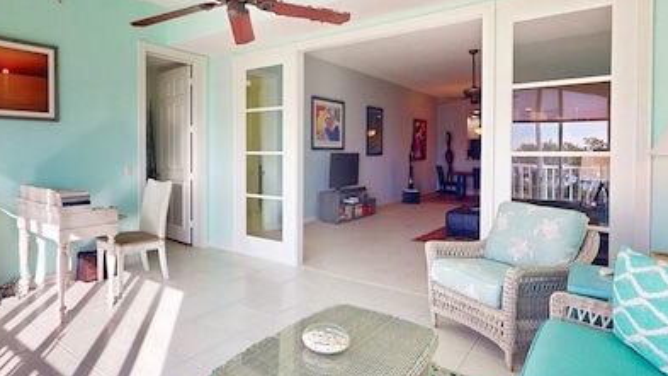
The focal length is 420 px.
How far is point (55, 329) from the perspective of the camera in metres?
2.56

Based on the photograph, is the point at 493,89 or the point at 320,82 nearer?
the point at 493,89

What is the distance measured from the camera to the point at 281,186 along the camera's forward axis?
4.55 meters

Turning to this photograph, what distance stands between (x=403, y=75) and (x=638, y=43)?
5.82 metres

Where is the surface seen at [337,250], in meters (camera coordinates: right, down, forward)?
(-0.01, 0.73, 5.18)

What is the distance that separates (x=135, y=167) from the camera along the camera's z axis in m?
4.13

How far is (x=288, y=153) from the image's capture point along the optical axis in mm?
4425

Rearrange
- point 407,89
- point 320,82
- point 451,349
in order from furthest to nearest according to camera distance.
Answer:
1. point 407,89
2. point 320,82
3. point 451,349

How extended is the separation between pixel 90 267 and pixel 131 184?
38.3 inches

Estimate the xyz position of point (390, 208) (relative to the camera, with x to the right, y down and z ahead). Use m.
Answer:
(1.01, 0.37, 8.79)

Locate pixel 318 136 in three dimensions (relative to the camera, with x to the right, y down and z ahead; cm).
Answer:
(-31, -86, 698)

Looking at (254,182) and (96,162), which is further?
(254,182)

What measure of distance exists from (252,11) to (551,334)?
3098 mm

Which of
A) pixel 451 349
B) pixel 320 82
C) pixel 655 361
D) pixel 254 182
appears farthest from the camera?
pixel 320 82

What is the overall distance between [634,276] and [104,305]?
10.3 ft

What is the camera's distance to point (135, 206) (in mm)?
4164

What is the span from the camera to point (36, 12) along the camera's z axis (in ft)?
10.3

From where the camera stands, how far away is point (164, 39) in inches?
168

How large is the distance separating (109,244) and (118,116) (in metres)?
1.45

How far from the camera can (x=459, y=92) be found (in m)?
10.9

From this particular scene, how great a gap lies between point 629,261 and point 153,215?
338cm

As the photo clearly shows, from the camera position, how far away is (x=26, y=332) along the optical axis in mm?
2478

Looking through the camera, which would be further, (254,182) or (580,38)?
(254,182)
